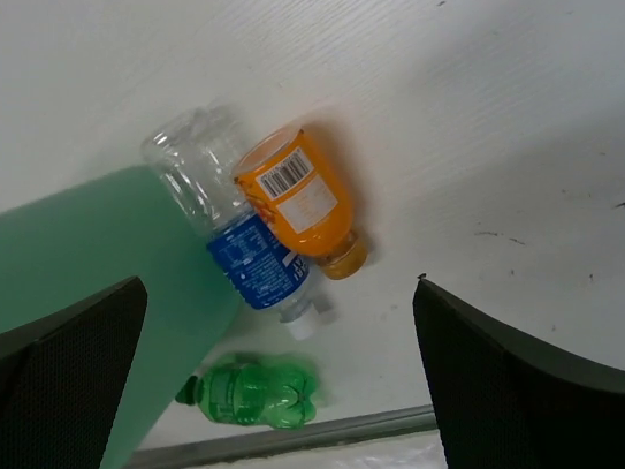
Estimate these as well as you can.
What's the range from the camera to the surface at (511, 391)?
8.1 cm from the camera.
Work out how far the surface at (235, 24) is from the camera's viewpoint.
33.7 cm, roughly.
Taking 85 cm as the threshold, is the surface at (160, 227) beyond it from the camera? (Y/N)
N
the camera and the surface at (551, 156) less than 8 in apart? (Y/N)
N
